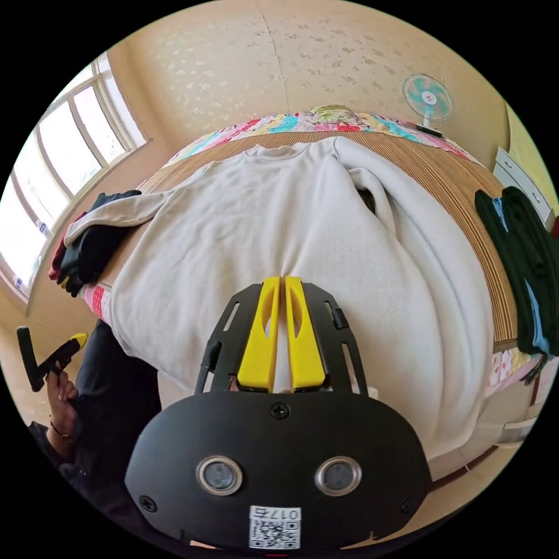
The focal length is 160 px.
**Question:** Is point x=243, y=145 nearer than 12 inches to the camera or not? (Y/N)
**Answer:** N

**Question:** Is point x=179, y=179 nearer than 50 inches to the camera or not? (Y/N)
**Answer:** Y

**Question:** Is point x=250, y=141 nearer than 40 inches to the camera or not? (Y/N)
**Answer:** Y

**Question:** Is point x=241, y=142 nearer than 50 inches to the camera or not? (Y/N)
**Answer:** Y

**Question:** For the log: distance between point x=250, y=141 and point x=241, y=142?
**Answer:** ~0.059 metres

